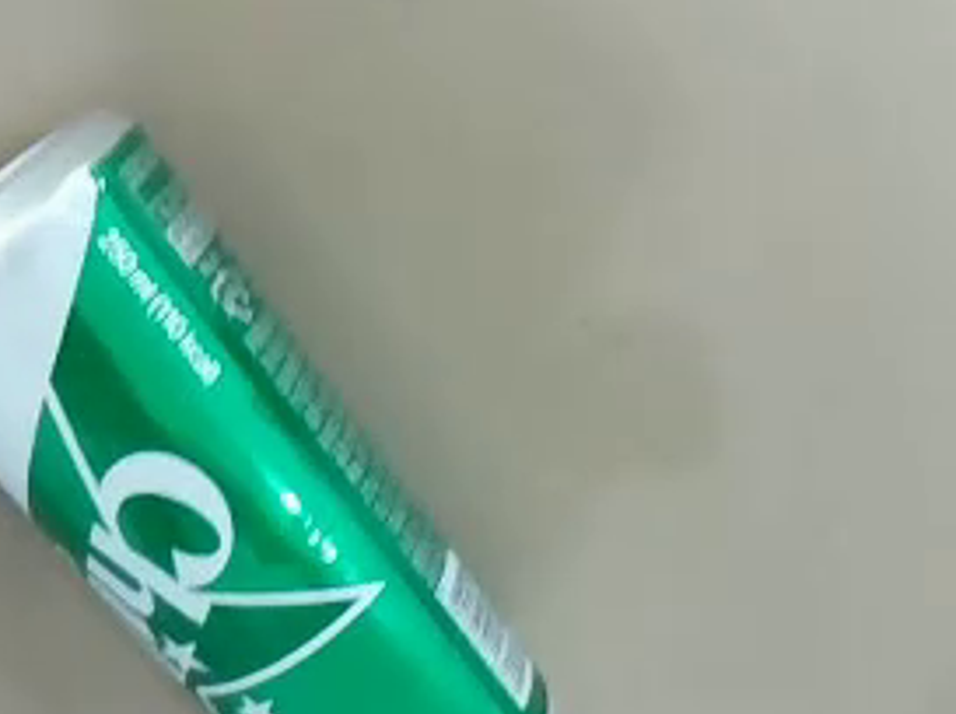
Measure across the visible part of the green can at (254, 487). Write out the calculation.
True span ≈ 4.7 cm
Edges: (113, 603), (343, 415)
Span in pixels = √((343 - 113)² + (603 - 415)²) = 297 px
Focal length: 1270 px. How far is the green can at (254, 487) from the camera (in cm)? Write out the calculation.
Distance from the camera = focal length · true span / span in pixels = 1270 · 4.7 / 297 = 20.1 cm
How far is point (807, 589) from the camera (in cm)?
27.7
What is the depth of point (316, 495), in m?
0.193
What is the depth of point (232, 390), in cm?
18.5
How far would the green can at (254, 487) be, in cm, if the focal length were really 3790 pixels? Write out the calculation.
Distance from the camera = focal length · true span / span in pixels = 3790 · 4.7 / 297 = 60.0 cm
